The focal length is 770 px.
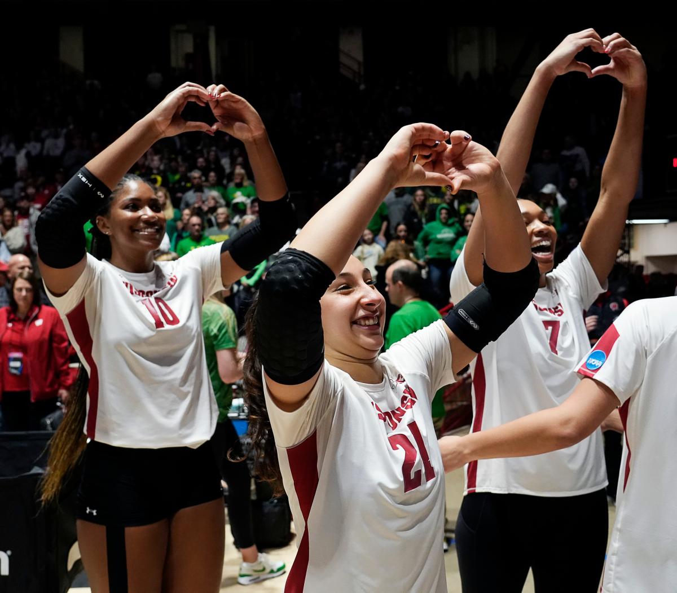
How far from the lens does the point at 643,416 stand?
167 centimetres

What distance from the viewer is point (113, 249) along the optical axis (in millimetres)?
2568

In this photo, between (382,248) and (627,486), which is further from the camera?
(382,248)

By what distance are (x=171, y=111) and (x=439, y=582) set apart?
1.45 metres

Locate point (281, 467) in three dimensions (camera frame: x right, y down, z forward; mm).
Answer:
(-112, 339, 1527)

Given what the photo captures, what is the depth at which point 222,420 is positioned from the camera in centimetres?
434

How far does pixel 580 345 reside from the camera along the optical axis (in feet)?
8.08

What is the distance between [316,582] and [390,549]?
0.52ft

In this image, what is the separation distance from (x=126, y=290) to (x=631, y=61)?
1691mm

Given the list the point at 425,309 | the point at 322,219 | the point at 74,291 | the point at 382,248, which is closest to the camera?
the point at 322,219

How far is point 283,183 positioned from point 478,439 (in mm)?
1189

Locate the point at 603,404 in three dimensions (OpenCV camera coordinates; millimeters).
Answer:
(573, 233, 1664)

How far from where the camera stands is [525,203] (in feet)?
8.63

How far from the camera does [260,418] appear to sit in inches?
65.7

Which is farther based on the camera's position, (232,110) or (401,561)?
(232,110)

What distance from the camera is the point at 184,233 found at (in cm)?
991

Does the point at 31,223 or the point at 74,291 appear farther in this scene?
the point at 31,223

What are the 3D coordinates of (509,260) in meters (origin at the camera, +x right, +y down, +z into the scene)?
(0.38, -0.08, 1.71)

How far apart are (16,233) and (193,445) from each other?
30.2 feet

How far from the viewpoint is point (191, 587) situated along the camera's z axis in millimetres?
2328

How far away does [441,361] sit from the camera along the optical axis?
6.11ft

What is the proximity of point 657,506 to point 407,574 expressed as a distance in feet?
1.85

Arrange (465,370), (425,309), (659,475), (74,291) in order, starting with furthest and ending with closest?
(465,370), (425,309), (74,291), (659,475)
